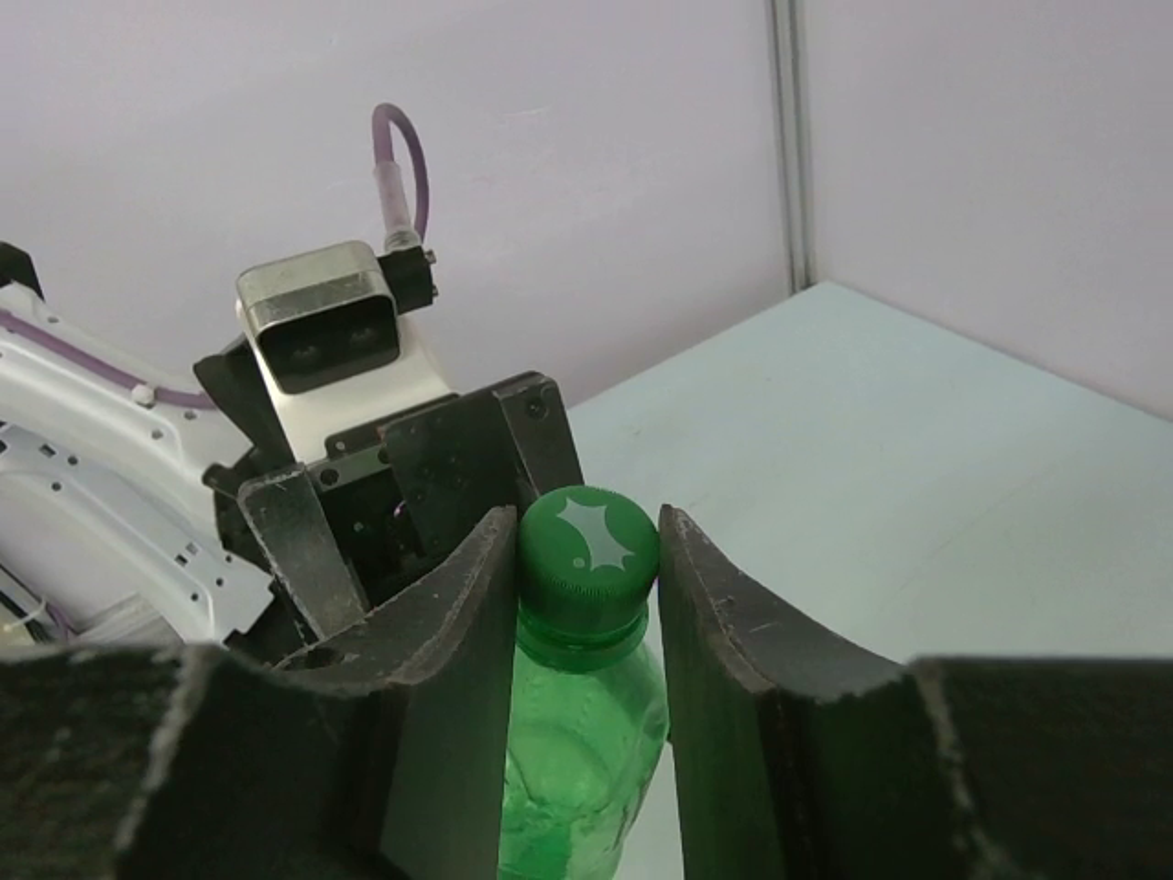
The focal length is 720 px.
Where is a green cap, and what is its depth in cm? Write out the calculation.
Pixel: (589, 541)
Edges: (589, 488), (589, 648)
Size in the image = 648 − 488 = 160 px
Physical size ≈ 3.1 cm
Distance from the camera = focal length × physical size ÷ size in the image = 720 × 3.1 ÷ 160 = 13.9 cm
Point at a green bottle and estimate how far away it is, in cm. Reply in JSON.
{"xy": [589, 719], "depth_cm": 16.2}
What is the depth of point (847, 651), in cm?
7.8
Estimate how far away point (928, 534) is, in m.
0.613
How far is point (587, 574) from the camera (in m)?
0.133
